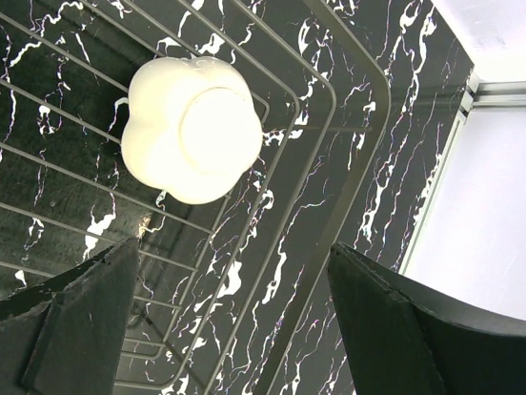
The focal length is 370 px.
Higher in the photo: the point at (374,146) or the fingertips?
the point at (374,146)
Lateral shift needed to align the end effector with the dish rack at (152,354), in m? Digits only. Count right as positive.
-0.064
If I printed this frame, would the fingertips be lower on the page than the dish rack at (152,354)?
no
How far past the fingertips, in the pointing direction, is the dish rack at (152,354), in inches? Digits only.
0.7
